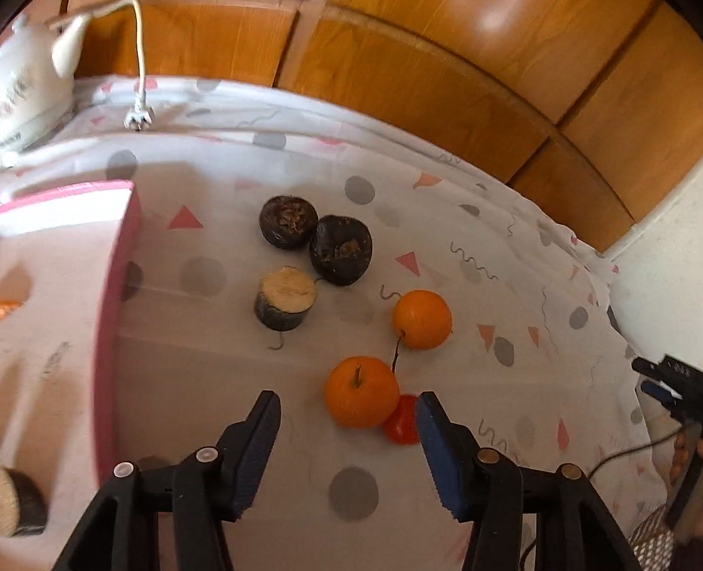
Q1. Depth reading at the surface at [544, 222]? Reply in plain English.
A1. The surface at [544, 222] is at a depth of 18 inches.

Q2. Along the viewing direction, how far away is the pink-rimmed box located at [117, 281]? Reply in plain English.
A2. By my estimate, the pink-rimmed box located at [117, 281] is 5 inches from the camera.

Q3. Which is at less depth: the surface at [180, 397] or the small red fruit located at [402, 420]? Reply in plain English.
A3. In the depth comparison of the surface at [180, 397] and the small red fruit located at [402, 420], the closer one is the surface at [180, 397].

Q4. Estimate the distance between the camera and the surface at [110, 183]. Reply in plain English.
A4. The distance from the camera to the surface at [110, 183] is 6 inches.

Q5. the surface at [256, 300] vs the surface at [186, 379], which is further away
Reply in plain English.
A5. Between the surface at [256, 300] and the surface at [186, 379], the greater distance from the camera belongs to the surface at [256, 300].

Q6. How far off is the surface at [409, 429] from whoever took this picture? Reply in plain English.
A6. The distance from the camera to the surface at [409, 429] is 6 inches.

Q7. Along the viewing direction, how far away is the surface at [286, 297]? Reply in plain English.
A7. From the lens, the surface at [286, 297] is about 6 inches away.

